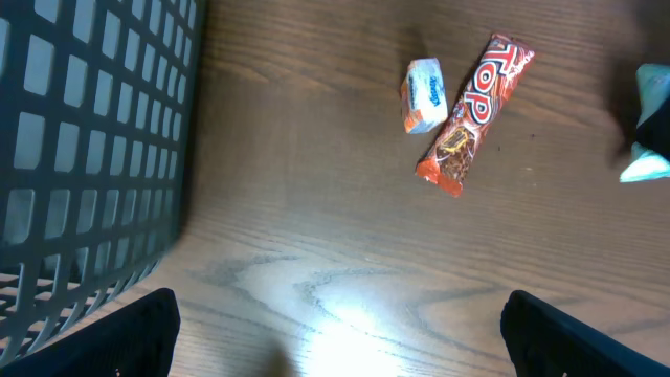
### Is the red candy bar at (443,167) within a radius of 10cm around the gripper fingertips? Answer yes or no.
no

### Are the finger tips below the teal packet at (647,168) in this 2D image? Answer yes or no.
yes

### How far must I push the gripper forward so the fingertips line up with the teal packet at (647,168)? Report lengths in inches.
8.8in

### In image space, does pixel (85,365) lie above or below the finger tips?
below

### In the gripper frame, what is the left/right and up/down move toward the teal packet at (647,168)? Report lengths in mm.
292mm to the right and 50mm down

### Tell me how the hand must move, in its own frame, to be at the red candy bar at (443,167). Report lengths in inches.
4.1in to the right, 2.3in down and 9.6in forward

